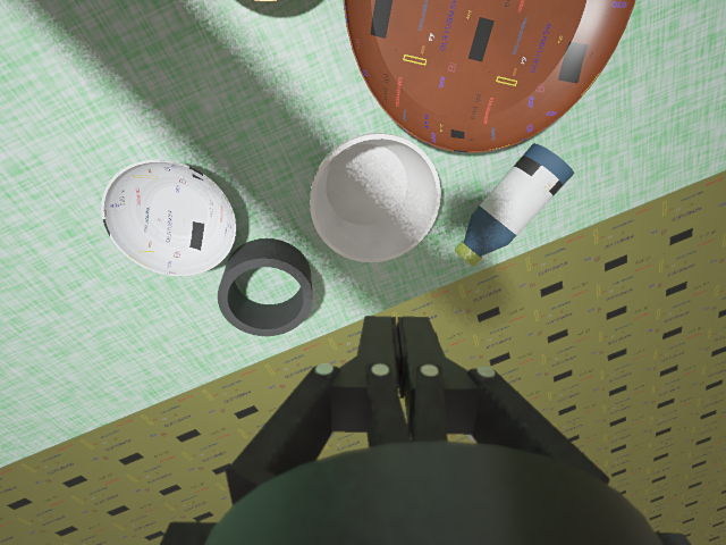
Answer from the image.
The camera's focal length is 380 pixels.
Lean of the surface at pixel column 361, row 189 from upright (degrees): 90
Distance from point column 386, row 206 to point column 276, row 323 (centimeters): 17.5
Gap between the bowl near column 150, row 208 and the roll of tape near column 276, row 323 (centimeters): 0.9
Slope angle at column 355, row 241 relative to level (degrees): 74
